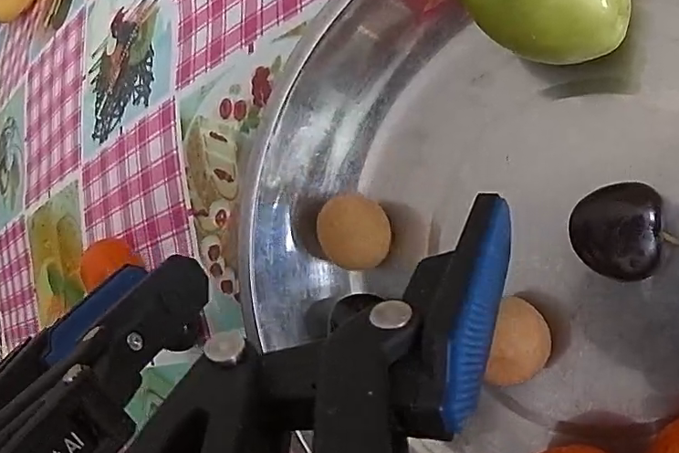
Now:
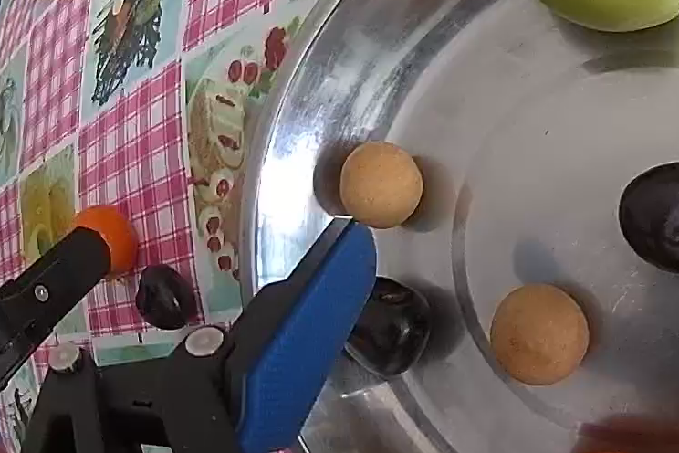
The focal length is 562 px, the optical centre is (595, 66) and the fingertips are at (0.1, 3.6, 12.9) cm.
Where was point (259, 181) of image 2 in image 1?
[252, 213]
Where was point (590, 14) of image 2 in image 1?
[537, 51]
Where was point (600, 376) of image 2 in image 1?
[564, 378]
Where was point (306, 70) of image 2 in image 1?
[288, 112]
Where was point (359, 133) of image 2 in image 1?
[339, 167]
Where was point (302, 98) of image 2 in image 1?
[285, 135]
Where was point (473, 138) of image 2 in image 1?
[442, 166]
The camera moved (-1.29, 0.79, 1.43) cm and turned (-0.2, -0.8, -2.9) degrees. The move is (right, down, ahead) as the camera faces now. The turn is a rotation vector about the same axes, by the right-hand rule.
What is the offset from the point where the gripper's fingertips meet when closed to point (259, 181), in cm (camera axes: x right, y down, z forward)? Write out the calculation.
Match in image 1: (252, 213)
Lens distortion: too large to triangulate
Depth by eye ≈ 14.3 cm
Right of the camera ≈ -10.0 cm
Down from the camera ≈ 3.4 cm
From the fingertips = (right, down, depth) - fingertips = (-10.0, 3.4, 14.3) - (0.1, 3.6, 12.9) = (-10.1, -0.2, 1.4) cm
Would closing now pinch that exact spot? no
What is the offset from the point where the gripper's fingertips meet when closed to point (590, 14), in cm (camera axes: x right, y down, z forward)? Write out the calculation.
Match in image 1: (537, 51)
Lens distortion: small
Without the rotation = (537, 51) rotated by (0.2, 0.8, 2.9) degrees = (546, 46)
Parallax in x = 546 - 590 = -44 px
Pixels from centre = 546 - 595 = -49 px
Depth = (focal length · move right - pixels from centre · move ahead) / parallax = (562 · (-1.29) - (-49) · 1.43) / (-44) = (-724.98 - (-70.07)) / (-44) = -654.91 / (-44) = 14.9 cm
Right of the camera = (x - centre x) · depth / focal length = (590 - 595) · 14.9 / 562 = -0.1 cm
Down from the camera = (y - centre y) · depth / focal length = (14 - 66) · 14.9 / 562 = -1.4 cm
From the fingertips = (right, down, depth) - fingertips = (-0.1, -1.4, 14.9) - (0.1, 3.6, 12.9) = (-0.2, -5.0, 2.0) cm
Would closing now pinch that exact spot? no
